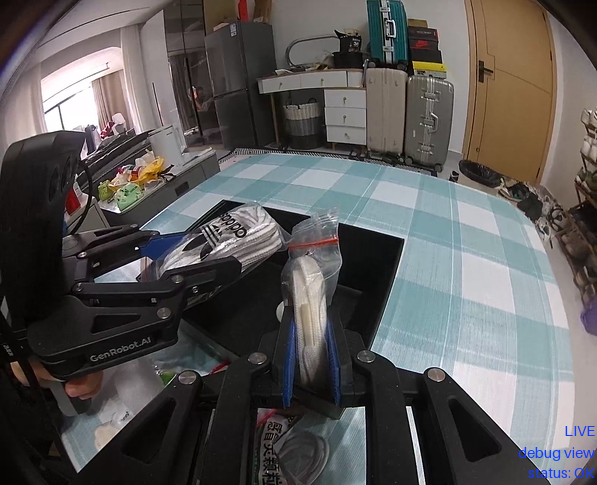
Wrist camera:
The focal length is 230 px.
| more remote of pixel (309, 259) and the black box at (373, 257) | The black box at (373, 257). |
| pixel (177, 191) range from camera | 0.852 meters. |
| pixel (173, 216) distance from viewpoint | 0.362 meters. |
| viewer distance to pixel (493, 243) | 0.253 meters. |
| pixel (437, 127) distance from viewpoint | 1.246 meters. |
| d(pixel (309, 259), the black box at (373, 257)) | 0.080 meters. |
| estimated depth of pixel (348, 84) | 1.363 meters. |
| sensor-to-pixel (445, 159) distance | 1.398 meters. |
